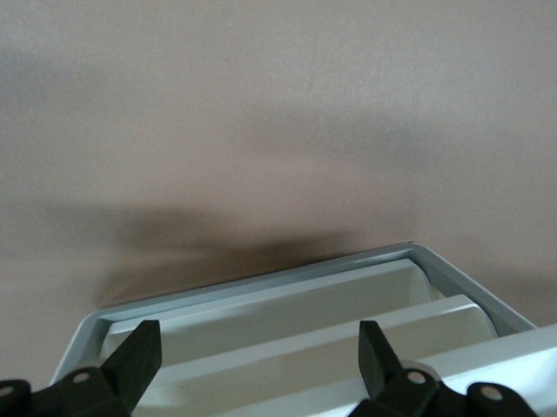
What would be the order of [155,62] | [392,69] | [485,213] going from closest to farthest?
1. [155,62]
2. [392,69]
3. [485,213]

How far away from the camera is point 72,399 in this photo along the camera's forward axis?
3.67 inches

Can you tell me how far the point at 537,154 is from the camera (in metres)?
0.302

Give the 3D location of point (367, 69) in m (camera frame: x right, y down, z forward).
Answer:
(0.063, -0.103, 0.243)

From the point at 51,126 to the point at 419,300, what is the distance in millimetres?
298

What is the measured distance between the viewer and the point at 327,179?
266 mm

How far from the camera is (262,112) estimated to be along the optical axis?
0.237 meters

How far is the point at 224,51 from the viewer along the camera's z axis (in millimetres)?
218

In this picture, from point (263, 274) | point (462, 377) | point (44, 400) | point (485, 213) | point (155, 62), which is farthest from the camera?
point (485, 213)

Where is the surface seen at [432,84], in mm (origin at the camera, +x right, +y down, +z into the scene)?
(117, -98, 257)

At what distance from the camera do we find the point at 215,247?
0.265 meters

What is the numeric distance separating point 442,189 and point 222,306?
211 mm

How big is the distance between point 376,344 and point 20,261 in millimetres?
246

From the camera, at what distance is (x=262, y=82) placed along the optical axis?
0.755ft

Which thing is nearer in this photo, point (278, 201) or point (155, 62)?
point (155, 62)

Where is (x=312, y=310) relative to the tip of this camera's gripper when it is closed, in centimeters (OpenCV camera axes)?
(3.6, 1.9, 11.4)

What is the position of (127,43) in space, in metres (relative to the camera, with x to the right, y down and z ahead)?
(-0.094, -0.104, 0.204)

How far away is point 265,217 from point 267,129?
0.068m

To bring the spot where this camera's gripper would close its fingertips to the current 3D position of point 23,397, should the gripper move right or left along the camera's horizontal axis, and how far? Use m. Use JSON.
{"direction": "left", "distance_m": 0.064}

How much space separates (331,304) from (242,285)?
7.5cm

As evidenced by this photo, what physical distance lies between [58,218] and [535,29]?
0.381 metres

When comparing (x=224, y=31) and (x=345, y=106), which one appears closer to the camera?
(x=224, y=31)

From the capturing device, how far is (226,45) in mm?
217

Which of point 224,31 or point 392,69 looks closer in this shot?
point 224,31

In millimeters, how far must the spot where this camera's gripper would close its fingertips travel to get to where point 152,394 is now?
78

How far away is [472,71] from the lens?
26.1 centimetres

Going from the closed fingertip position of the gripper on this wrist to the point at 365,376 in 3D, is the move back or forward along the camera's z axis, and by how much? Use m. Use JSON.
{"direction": "back", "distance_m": 0.025}
